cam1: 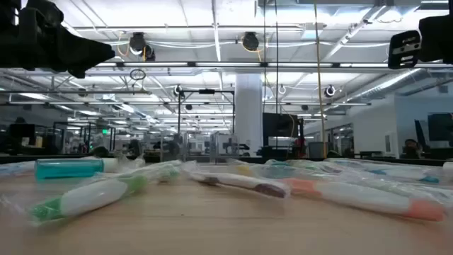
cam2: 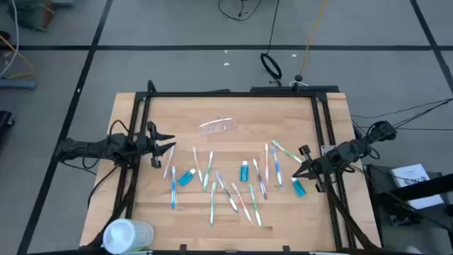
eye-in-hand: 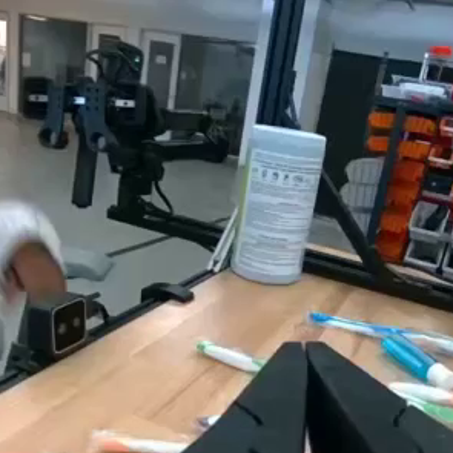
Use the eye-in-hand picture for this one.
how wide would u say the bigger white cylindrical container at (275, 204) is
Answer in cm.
8
